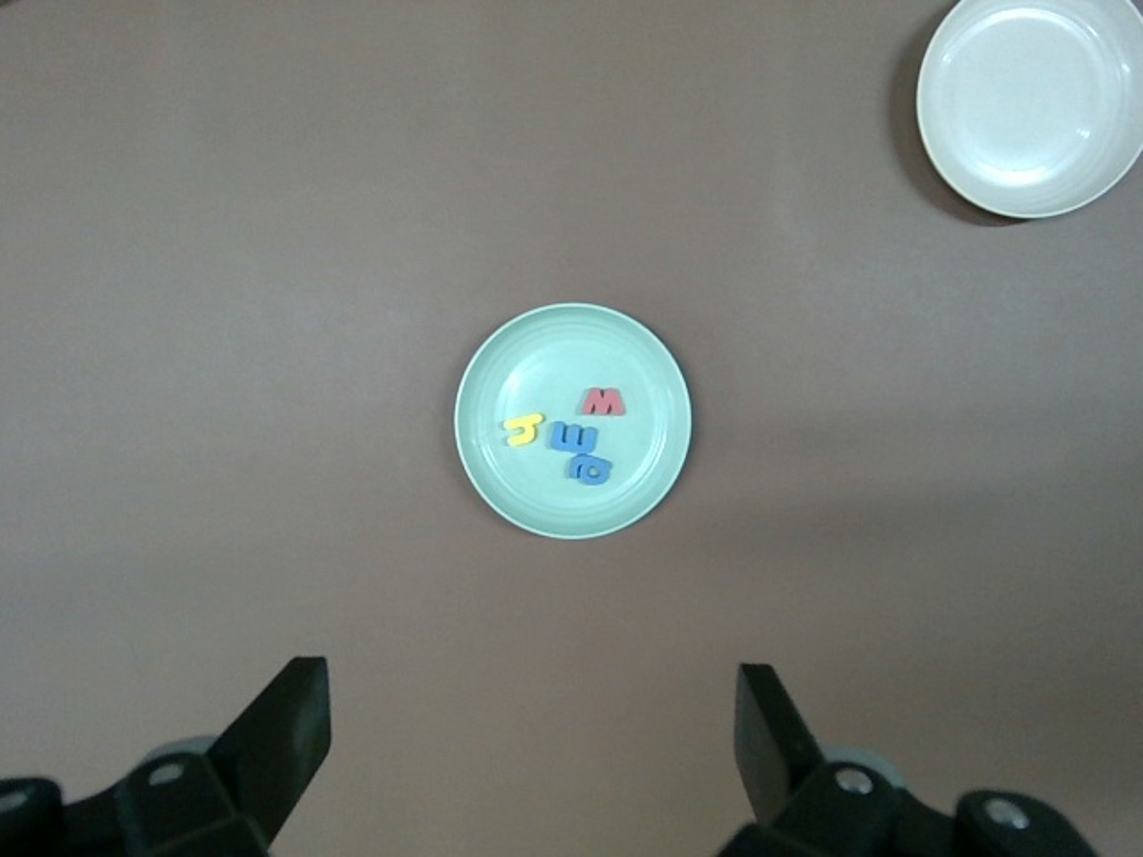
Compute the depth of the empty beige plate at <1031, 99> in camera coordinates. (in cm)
58.1 cm
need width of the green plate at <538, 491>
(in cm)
20.1 cm
